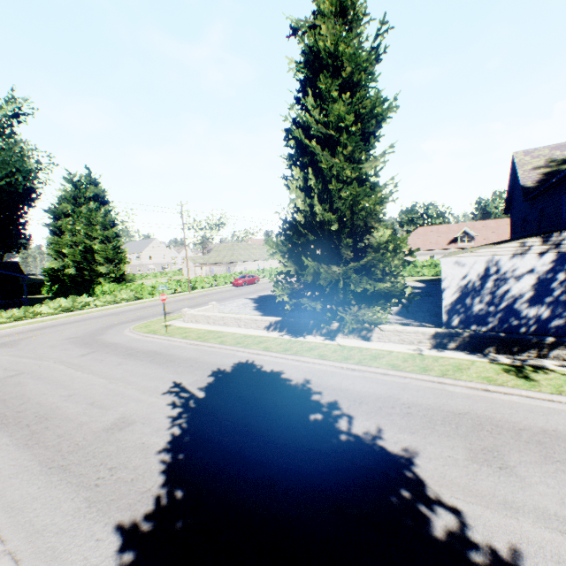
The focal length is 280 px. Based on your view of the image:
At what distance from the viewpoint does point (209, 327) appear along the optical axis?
17172 millimetres

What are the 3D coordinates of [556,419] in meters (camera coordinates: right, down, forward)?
(6.28, 3.13, 6.49)

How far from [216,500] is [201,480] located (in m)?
0.62

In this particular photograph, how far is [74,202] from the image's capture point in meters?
55.7

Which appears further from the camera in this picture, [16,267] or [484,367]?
[16,267]

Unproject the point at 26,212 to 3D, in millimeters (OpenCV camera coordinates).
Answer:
(-22270, -6094, 24531)

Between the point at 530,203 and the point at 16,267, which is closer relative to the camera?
the point at 530,203

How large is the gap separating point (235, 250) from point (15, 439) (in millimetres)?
58898

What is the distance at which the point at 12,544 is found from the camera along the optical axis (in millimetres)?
4375

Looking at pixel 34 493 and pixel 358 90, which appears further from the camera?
pixel 358 90

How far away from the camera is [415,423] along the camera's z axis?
6695 mm

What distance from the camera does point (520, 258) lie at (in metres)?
12.3

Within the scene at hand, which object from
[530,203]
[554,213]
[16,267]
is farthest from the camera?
[16,267]

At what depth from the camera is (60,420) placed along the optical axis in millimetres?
7863

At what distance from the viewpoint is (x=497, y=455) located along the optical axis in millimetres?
5496

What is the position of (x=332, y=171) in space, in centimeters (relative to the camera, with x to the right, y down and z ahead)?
(208, -465, 1176)

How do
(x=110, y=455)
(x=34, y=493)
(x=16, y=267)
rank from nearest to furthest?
(x=34, y=493), (x=110, y=455), (x=16, y=267)

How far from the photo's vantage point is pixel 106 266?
135 ft

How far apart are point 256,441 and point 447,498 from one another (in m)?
3.75

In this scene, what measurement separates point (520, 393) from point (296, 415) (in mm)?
6033

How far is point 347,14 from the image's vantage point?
12602mm

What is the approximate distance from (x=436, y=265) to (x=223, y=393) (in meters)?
37.9

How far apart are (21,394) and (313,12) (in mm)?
18991
